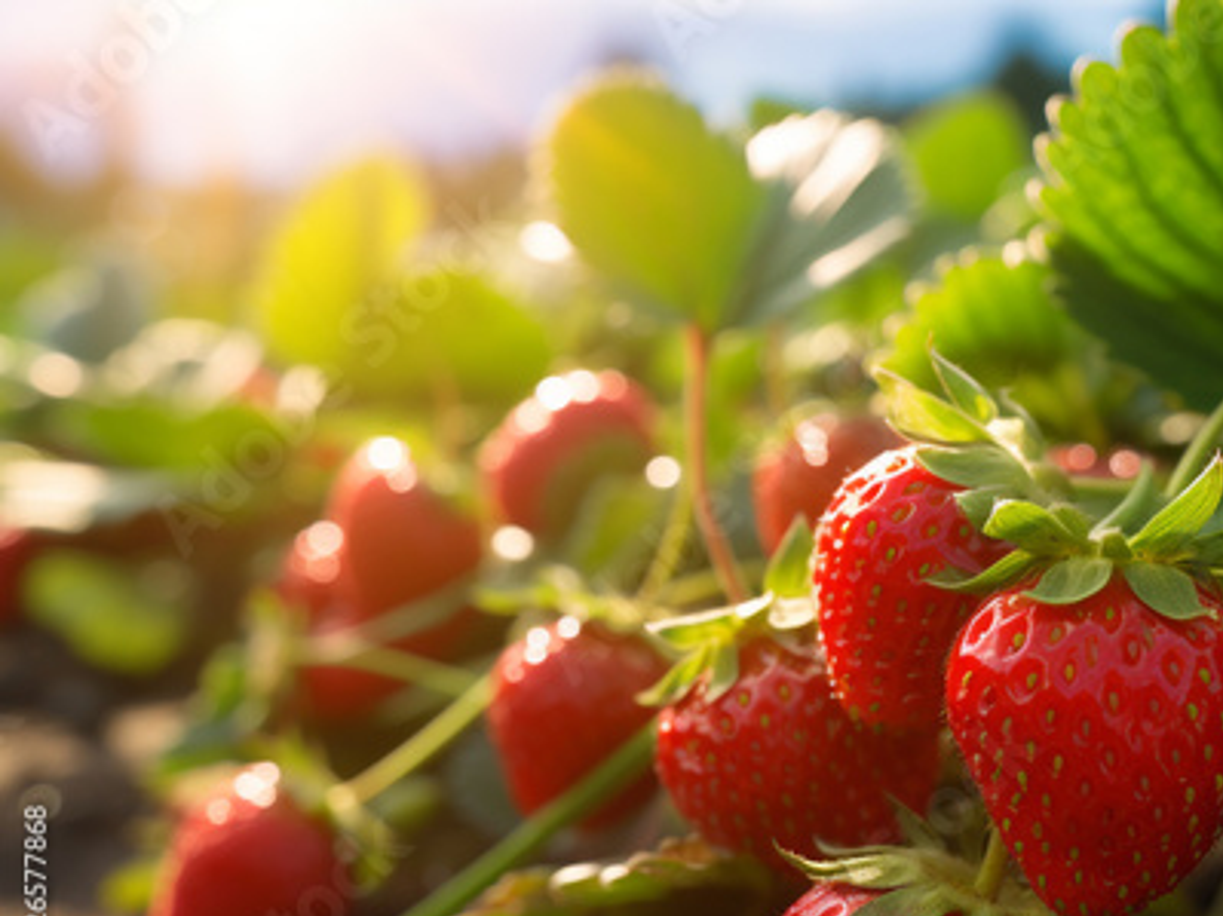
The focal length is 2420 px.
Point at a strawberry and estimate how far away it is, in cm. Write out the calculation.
Location: (1111, 736)
Endpoints: (1034, 580), (1154, 896)
Size in pixels = sqrt((1154 - 1034)^2 + (896 - 580)^2) = 338 px
Physical size: about 3.3 cm
Depth = focal length * physical size / size in pixels = 2420 * 3.3 / 338 = 23.6 cm
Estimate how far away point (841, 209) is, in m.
0.375
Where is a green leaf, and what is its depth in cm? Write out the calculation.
Location: (654, 194)
Endpoints: (580, 93), (731, 314)
Size in pixels = sqrt((731 - 580)^2 + (314 - 93)^2) = 268 px
Physical size: about 4.1 cm
Depth = focal length * physical size / size in pixels = 2420 * 4.1 / 268 = 37.0 cm
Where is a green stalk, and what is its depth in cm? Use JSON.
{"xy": [442, 902], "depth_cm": 33.6}
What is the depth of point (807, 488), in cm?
33.0
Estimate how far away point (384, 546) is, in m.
0.433
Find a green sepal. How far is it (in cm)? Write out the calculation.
Location: (976, 467)
Endpoints: (918, 458), (1031, 479)
Size in pixels = sqrt((1031 - 918)^2 + (479 - 458)^2) = 115 px
Physical size: about 1.2 cm
Depth = focal length * physical size / size in pixels = 2420 * 1.2 / 115 = 25.3 cm
